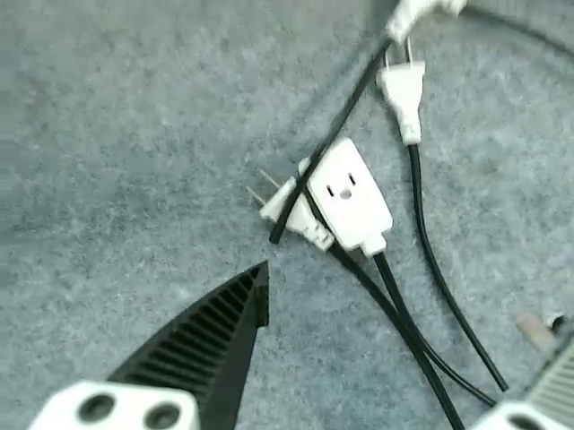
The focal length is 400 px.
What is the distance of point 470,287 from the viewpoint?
0.684 ft

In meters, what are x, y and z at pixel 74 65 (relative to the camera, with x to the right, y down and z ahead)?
(-0.119, -0.084, 0.228)

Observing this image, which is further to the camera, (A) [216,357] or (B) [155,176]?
(B) [155,176]

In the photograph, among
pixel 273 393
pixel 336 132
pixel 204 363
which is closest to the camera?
pixel 204 363

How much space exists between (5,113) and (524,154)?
28.3cm

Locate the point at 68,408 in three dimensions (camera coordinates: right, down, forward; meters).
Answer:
(-0.038, 0.033, 0.070)

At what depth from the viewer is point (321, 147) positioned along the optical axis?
0.624 feet

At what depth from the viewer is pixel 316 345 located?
211mm

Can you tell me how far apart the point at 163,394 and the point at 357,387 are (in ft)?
0.512

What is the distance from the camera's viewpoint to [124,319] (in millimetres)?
216

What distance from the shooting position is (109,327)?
0.217 metres

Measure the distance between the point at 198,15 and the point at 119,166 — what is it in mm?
95

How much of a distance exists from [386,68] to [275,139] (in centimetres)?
6.7

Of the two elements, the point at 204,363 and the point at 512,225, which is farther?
the point at 512,225

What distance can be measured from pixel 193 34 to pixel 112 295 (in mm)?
149

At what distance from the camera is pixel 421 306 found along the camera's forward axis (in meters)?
0.209

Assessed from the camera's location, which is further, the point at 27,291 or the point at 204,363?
the point at 27,291

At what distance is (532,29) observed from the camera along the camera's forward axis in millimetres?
216

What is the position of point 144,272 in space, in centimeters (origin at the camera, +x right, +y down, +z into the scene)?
(-7.6, 3.1, 21.8)

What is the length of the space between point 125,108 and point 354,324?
0.171 meters

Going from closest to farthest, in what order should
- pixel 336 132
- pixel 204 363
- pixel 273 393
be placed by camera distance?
pixel 204 363 → pixel 336 132 → pixel 273 393

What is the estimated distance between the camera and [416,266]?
21.1 centimetres

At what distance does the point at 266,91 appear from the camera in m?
0.221
